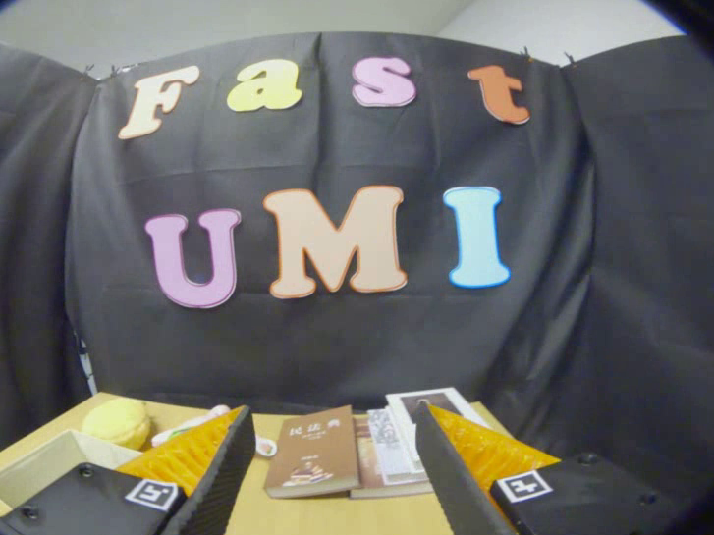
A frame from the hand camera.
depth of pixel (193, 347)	84.4 centimetres
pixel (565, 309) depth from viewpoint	84.9 centimetres
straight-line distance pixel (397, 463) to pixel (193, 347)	69.8 centimetres
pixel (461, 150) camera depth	86.8 centimetres
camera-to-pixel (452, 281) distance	86.2 centimetres
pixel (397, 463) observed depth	43.4 centimetres
